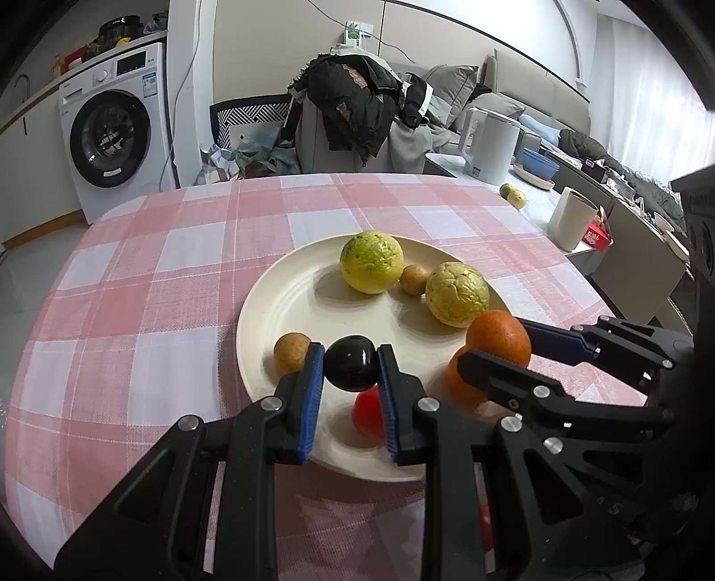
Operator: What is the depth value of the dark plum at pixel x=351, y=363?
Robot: About 4.4 inches.
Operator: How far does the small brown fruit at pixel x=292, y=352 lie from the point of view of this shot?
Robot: About 5.8 inches.
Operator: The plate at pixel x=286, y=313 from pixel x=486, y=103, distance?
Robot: About 67.3 inches.
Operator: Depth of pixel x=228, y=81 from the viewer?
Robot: About 47.7 inches.
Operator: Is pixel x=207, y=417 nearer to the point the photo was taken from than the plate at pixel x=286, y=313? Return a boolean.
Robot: True
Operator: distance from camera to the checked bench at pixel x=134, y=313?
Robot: About 7.2 inches.
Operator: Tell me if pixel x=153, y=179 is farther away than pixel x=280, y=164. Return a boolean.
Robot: False
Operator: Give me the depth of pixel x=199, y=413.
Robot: About 5.5 inches.
